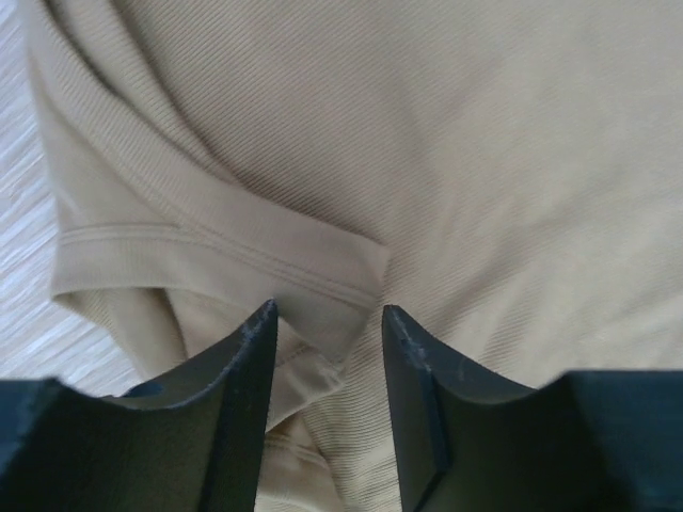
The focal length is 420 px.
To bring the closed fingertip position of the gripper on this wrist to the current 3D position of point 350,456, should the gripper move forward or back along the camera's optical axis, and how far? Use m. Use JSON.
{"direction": "forward", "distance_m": 0.040}

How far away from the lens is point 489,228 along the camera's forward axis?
15.2 cm

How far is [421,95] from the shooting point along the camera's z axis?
0.14 metres

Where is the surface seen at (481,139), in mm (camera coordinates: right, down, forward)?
(48, -41, 143)

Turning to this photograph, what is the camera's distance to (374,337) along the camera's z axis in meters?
0.17

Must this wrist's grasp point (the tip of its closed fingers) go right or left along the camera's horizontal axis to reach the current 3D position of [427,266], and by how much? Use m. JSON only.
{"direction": "right", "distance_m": 0.036}

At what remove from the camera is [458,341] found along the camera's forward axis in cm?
16.7

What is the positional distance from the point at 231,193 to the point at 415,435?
11.1 cm

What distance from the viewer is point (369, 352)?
0.558 ft

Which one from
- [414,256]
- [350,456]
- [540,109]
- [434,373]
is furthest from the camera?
[350,456]

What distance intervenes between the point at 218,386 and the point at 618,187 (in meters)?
0.14

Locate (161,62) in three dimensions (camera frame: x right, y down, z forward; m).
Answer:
(-0.066, -0.071, 0.151)

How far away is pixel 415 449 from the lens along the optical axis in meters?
0.08

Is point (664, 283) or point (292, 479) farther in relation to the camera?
point (292, 479)

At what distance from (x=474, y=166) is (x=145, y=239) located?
123 millimetres

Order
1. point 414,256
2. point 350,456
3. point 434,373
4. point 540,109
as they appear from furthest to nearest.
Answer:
point 350,456 > point 414,256 > point 540,109 > point 434,373

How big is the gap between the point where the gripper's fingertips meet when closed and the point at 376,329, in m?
0.03

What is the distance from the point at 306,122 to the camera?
150 mm

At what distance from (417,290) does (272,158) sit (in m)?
0.07

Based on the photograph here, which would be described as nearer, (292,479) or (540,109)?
(540,109)

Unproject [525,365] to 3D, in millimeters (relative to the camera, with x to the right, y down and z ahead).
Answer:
(73, 43, 166)

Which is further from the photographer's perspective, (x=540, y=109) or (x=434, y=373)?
(x=540, y=109)

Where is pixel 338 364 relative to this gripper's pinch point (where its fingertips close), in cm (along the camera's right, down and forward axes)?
(0.2, 2.1, 0.5)

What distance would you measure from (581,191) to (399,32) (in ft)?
0.27

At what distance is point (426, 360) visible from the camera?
91 millimetres

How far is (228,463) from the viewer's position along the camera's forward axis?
0.07 metres

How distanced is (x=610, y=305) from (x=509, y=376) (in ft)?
0.15
